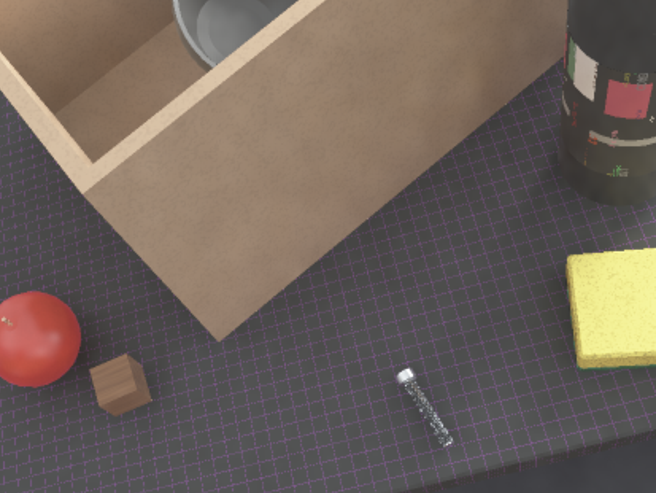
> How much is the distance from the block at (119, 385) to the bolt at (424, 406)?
About 198 mm.
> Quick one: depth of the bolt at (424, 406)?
About 569 mm from the camera.
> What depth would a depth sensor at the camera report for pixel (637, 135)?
It's about 530 mm away.
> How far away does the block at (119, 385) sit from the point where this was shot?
Roughly 594 mm from the viewpoint.
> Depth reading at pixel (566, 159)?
I'd say 603 mm.
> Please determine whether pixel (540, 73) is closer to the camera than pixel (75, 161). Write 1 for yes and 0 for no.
0
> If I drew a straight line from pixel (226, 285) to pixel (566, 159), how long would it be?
It comes to 234 mm.
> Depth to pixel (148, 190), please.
It's roughly 458 mm from the lens.
